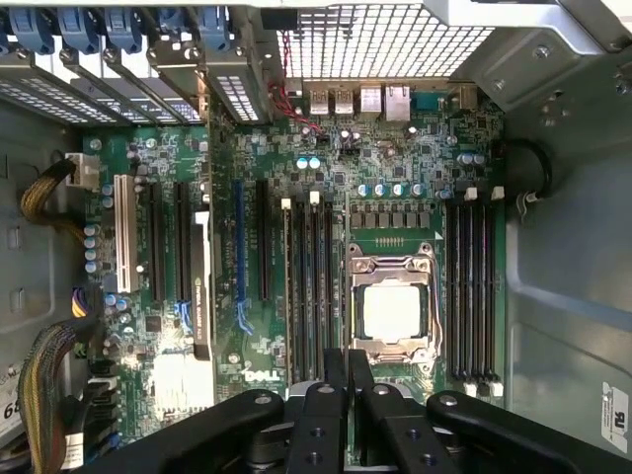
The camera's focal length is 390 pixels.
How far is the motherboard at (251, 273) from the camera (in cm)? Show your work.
True span ≈ 30.8 cm
Edge pixels: (101, 286), (502, 252)
Span in the image = √((502 - 101)² + (286 - 252)²) = 402 px
Distance from the camera = focal length · true span / span in the image = 390 · 30.8 / 402 = 29.9 cm
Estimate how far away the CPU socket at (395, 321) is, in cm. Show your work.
True span ≈ 8.1 cm
Edge pixels: (394, 255), (397, 361)
Span in the image = √((397 - 394)² + (361 - 255)²) = 106 px
Distance from the camera = focal length · true span / span in the image = 390 · 8.1 / 106 = 29.8 cm
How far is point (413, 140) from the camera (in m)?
0.297
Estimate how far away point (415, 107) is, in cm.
28.6
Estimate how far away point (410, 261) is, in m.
0.298
